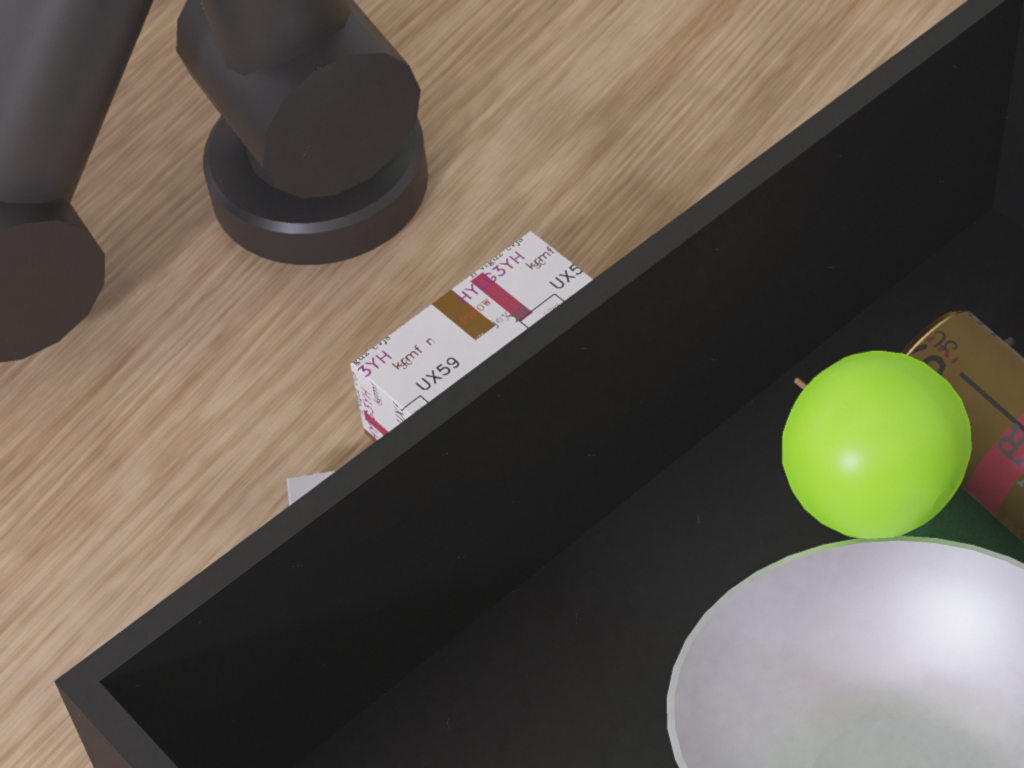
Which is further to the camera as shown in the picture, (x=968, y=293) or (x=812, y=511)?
(x=968, y=293)

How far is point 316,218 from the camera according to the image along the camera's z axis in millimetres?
1258

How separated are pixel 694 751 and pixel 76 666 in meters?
0.26

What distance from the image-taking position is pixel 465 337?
116.3 cm

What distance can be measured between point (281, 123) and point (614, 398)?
0.24 meters

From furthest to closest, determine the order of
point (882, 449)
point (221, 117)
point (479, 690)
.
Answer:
point (221, 117) > point (479, 690) > point (882, 449)

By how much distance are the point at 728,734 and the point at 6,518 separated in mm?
433

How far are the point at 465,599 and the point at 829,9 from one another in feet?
1.57

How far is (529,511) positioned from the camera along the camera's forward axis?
110.2cm

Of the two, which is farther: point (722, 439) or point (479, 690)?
point (722, 439)

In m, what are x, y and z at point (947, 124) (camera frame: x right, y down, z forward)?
(0.224, -0.134, 1.170)

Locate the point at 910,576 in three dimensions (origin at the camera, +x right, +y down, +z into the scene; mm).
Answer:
(173, 84, 986)

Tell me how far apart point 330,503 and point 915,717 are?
0.27 metres

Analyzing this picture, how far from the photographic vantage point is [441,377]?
3.768ft

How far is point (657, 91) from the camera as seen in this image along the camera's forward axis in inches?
53.04

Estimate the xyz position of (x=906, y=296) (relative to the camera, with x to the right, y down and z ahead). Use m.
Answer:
(0.215, -0.048, 1.236)

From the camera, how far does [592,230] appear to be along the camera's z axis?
1.28 m

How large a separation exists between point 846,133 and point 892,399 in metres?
0.19

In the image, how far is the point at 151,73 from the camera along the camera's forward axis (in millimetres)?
1386

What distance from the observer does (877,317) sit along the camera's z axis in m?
1.23

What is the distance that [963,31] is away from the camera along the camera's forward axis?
44.15 inches

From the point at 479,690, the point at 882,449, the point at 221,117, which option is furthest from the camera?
the point at 221,117

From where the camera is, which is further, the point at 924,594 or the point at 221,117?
the point at 221,117
